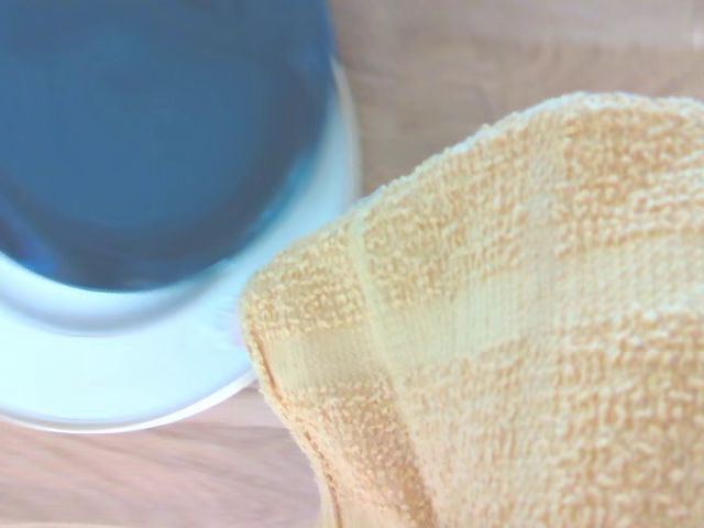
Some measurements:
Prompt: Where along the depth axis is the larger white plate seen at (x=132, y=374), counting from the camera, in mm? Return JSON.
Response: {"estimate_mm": 330}

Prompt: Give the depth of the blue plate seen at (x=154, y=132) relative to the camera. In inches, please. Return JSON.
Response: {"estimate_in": 13.1}

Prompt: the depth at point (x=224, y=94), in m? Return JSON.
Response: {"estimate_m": 0.333}

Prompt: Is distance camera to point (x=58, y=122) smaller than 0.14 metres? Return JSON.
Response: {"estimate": false}

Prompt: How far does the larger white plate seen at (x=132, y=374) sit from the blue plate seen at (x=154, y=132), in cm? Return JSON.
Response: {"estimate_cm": 12.1}

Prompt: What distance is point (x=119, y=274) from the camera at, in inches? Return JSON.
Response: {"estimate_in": 13.0}

